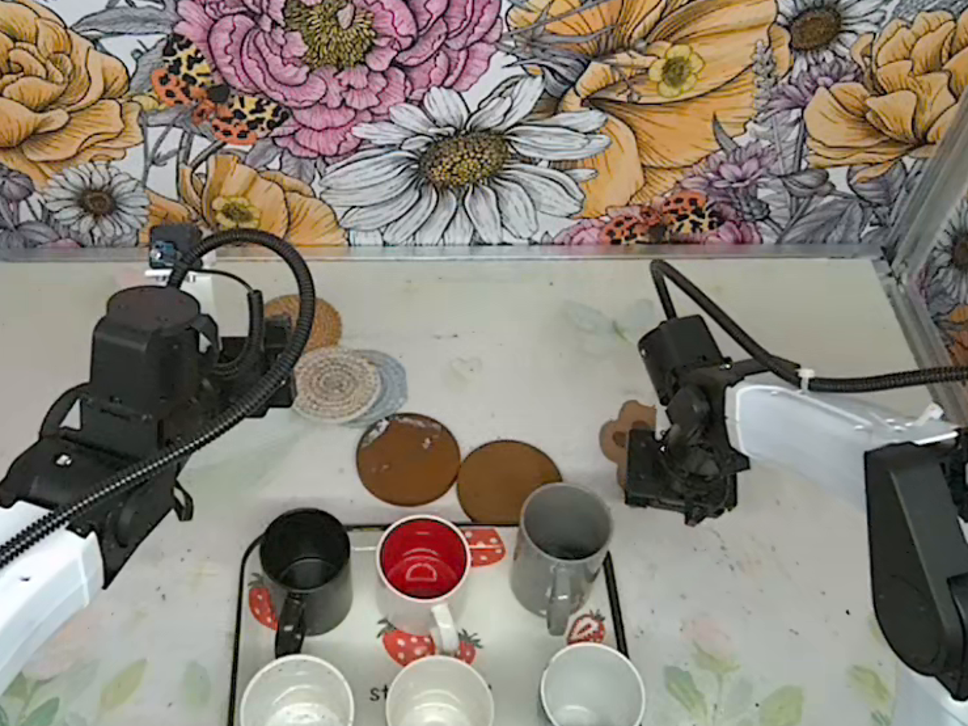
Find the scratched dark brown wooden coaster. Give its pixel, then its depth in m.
(409, 459), 1.041 m
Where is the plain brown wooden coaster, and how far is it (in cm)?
(495, 478), 103.2 cm
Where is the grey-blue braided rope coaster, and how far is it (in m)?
(393, 372), 1.122 m
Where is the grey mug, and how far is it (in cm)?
(563, 531), 88.7 cm
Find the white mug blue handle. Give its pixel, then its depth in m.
(583, 683), 0.873 m
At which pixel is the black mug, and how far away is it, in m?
(307, 557), 0.949 m
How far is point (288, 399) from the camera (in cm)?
74.8
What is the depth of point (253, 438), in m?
1.064
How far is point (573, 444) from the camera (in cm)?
106.6
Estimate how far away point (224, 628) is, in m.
0.931
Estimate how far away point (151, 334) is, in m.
0.582
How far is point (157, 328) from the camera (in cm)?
59.0
